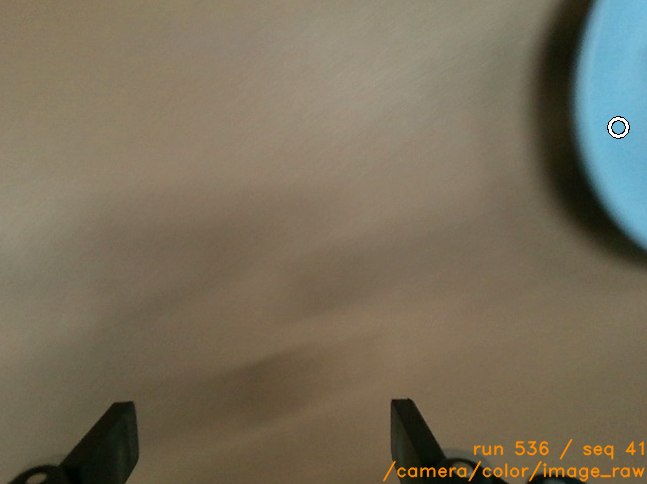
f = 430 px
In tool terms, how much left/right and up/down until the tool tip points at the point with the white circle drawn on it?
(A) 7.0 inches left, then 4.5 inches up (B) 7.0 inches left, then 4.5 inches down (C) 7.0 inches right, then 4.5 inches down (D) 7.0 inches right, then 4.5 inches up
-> (D)
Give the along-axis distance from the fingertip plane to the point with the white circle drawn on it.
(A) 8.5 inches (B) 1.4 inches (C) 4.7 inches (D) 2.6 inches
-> (D)
